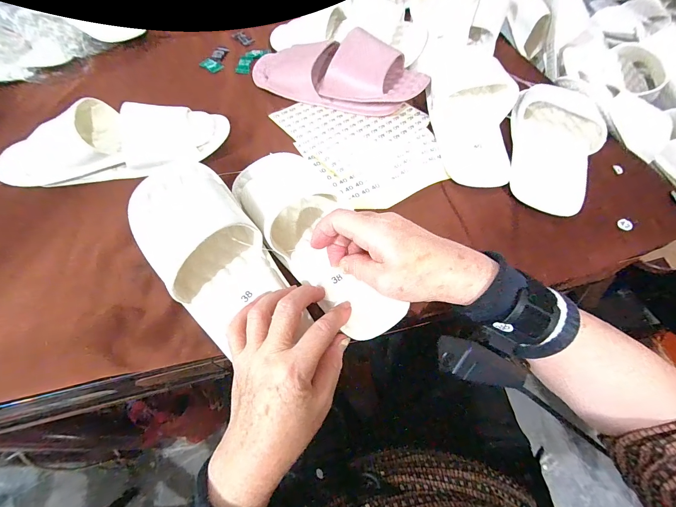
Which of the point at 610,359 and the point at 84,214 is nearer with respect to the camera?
the point at 610,359

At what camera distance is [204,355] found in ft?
0.889

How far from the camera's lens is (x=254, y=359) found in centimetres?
22.9

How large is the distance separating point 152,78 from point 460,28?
0.492 m

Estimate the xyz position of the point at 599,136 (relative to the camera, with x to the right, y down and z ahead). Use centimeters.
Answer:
(31.5, -14.2, 36.8)

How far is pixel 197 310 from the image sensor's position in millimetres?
273

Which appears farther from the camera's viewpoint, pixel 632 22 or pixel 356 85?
pixel 632 22

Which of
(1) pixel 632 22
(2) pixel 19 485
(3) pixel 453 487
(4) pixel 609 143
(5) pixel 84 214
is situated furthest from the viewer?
(2) pixel 19 485

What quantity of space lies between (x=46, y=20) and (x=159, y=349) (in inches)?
23.15

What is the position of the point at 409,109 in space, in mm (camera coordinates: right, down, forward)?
(103, -206, 439)

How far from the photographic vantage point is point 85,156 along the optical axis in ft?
1.070

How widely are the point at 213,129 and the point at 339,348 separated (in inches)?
12.47

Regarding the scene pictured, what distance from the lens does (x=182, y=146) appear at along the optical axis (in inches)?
14.53

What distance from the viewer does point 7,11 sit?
0.483 meters

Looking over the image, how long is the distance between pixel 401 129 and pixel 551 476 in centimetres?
107.2

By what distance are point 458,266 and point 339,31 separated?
45.7 centimetres

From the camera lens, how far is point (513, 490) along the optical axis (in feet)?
1.097

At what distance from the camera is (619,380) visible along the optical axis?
8.78 inches

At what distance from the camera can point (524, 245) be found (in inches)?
12.62

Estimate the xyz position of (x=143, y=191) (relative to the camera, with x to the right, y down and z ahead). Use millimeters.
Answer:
(-187, -59, 293)

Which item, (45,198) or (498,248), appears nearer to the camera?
(498,248)

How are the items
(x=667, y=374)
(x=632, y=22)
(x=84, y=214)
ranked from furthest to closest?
(x=632, y=22) → (x=84, y=214) → (x=667, y=374)

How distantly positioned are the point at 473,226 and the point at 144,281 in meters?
0.343
